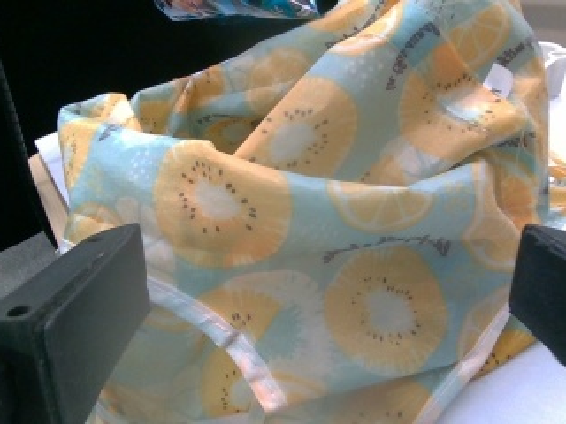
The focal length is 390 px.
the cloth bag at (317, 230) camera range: 12.3 centimeters.
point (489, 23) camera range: 14.6 centimeters.
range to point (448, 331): 14.4 centimeters.
